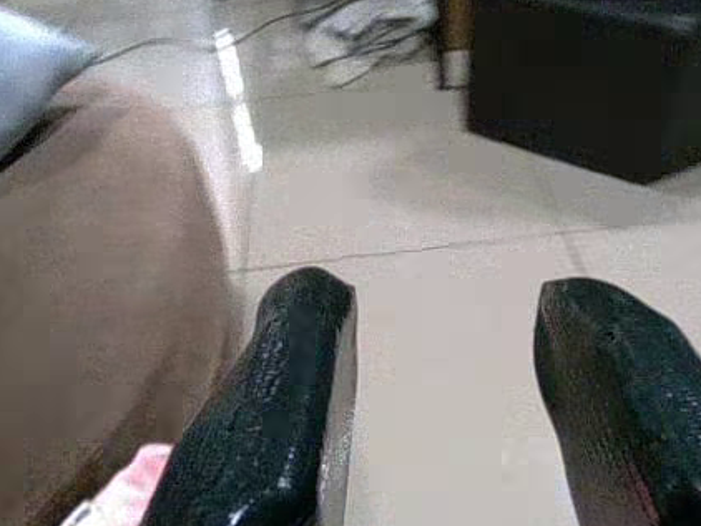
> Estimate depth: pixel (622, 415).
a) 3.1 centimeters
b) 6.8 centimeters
b)
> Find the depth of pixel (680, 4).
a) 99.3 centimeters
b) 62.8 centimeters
a)
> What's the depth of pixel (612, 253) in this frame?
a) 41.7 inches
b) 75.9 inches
a)
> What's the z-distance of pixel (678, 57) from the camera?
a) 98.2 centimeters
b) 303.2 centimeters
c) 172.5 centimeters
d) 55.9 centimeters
a)
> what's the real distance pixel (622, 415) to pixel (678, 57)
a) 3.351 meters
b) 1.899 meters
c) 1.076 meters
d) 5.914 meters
c)
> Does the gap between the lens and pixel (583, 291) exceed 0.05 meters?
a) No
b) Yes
b)
